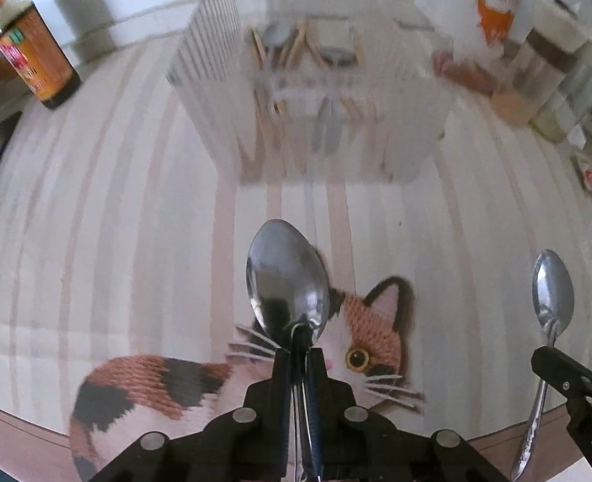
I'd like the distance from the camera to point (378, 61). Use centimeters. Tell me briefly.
Its depth is about 27.3 cm.

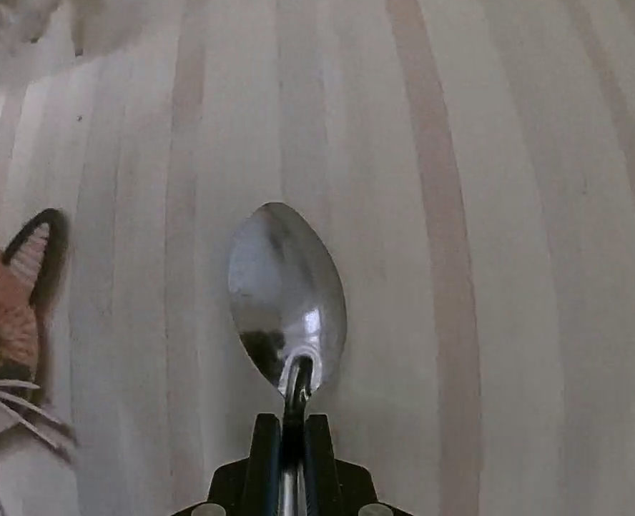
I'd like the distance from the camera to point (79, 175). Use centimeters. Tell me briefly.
Its depth is about 14.8 cm.

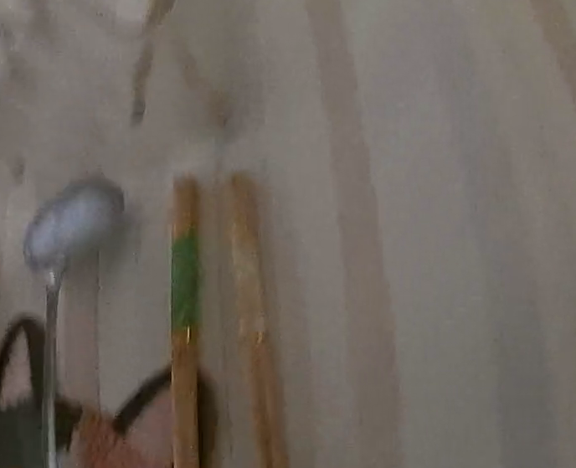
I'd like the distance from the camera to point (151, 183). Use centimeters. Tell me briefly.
Its depth is about 17.3 cm.

